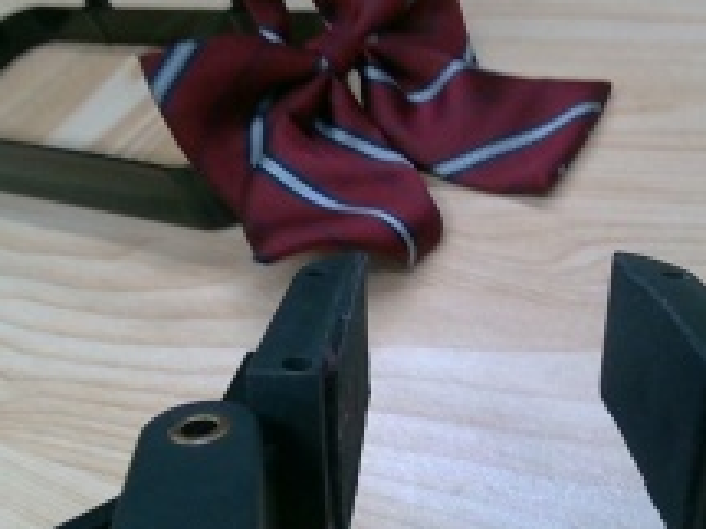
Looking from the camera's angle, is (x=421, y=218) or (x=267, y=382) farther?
(x=421, y=218)

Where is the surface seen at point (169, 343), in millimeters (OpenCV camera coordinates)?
(-57, 25, 230)

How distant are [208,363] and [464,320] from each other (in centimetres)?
7.8

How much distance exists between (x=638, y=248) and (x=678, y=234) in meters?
0.013

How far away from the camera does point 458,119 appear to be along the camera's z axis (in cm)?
24.5

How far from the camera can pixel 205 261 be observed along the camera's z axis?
0.252m

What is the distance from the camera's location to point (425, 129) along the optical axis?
0.811 feet

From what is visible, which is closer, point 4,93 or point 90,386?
point 90,386

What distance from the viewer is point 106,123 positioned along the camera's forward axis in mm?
319

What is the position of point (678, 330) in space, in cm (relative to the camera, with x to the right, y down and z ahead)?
(3.7, 0.7, 7.7)

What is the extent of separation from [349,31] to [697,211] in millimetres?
131

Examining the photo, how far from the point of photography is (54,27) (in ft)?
1.269

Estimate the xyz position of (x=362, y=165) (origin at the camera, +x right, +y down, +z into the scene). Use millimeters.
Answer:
(4, -32, 233)

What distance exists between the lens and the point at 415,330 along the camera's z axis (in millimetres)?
205

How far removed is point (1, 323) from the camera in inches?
10.27

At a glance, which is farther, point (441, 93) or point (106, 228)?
point (106, 228)

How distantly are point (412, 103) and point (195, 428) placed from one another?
203 mm

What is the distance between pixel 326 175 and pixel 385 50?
0.059m

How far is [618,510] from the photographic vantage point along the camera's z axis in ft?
0.503

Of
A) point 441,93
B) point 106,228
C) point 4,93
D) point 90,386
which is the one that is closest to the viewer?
point 90,386

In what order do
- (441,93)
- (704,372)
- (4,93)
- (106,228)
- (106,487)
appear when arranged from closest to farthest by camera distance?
(704,372)
(106,487)
(441,93)
(106,228)
(4,93)

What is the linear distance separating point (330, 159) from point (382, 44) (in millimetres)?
51

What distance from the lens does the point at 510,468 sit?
6.62 inches
